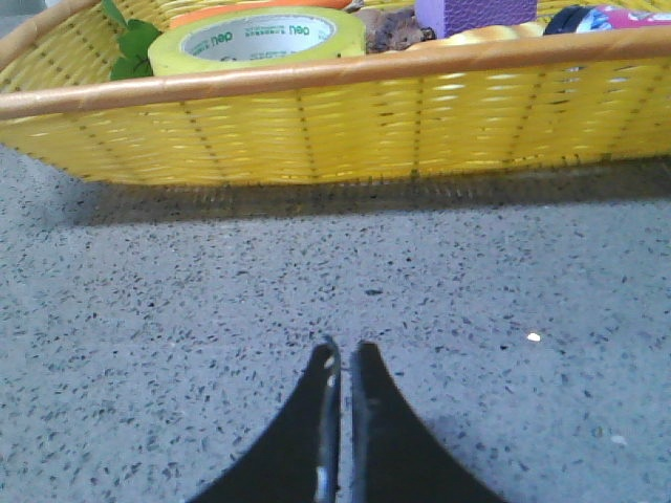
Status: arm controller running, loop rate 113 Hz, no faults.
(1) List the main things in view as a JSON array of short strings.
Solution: ["yellow basket", "roll of tape", "purple block", "green leaf-like item", "orange item", "speckled grey surface", "dark gripper tips"]
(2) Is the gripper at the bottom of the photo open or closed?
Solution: Closed or nearly closed
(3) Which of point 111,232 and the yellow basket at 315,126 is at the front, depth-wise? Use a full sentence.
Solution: Of point 111,232 and the yellow basket at 315,126, the camera is closer to the yellow basket at 315,126.
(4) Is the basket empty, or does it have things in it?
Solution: The basket has several things in it.
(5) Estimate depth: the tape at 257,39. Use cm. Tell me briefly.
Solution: The depth of the tape at 257,39 is 31.1 centimetres.
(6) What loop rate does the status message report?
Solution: 113 Hz
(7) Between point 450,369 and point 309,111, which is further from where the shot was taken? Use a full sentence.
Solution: In terms of distance to the camera, between point 309,111 and point 450,369 the larger belongs to point 309,111.
